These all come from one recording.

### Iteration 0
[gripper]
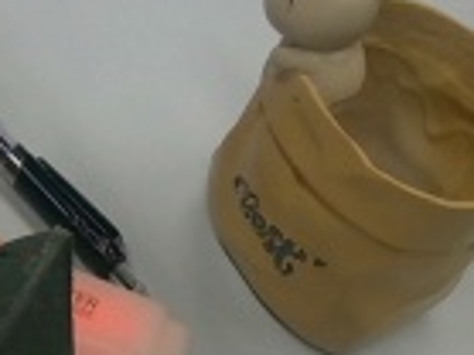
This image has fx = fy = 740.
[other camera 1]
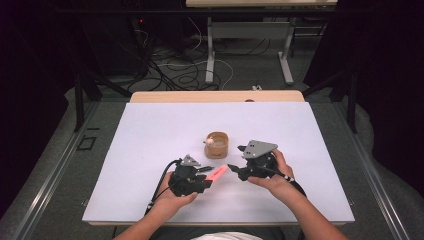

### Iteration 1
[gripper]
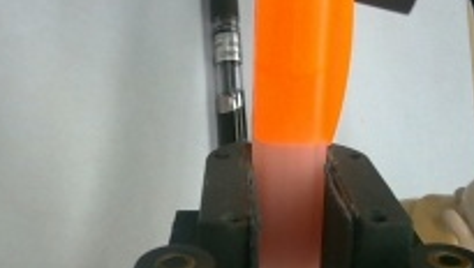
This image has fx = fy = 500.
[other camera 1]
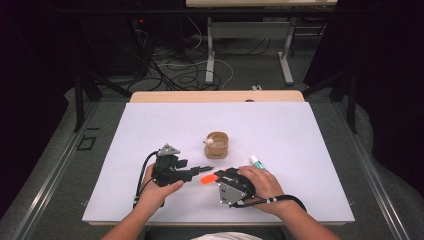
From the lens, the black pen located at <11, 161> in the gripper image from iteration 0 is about 231 millimeters away.
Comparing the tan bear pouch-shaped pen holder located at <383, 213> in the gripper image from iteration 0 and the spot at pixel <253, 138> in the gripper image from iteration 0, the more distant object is the spot at pixel <253, 138> in the gripper image from iteration 0.
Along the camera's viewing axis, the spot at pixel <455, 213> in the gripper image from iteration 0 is 169 millimeters out.
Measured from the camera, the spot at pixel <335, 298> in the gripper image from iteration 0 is 201 millimeters away.
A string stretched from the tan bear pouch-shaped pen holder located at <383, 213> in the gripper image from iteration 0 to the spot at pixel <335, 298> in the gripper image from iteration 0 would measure 37 millimeters.
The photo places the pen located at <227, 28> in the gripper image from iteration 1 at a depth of 217 millimeters.
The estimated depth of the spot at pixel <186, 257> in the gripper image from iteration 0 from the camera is 234 millimeters.
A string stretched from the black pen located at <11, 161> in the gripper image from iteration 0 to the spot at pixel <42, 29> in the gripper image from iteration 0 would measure 78 millimeters.
